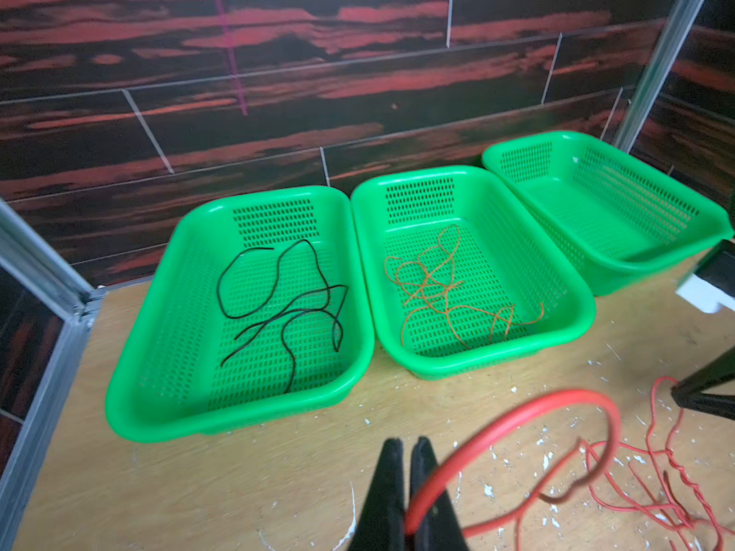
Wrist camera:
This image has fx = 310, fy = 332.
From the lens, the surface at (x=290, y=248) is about 0.600 metres away.
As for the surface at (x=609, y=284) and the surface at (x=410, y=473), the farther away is the surface at (x=609, y=284).
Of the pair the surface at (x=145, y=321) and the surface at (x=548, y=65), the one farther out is the surface at (x=548, y=65).
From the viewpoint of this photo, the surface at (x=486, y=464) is 0.330 metres away.
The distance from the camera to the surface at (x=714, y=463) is 0.294 metres.
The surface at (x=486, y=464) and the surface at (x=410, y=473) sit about 0.322 metres from each other.
